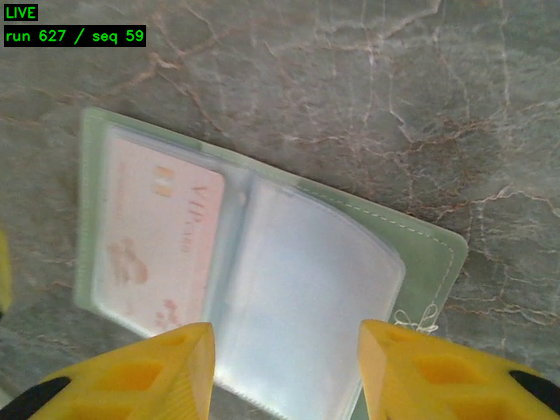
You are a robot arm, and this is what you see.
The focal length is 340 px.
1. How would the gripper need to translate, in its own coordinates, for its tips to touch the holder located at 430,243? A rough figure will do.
right 48 mm, up 13 mm, forward 27 mm
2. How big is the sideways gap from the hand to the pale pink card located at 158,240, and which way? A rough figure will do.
left 54 mm
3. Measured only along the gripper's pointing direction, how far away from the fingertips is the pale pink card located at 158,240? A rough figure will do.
57 mm
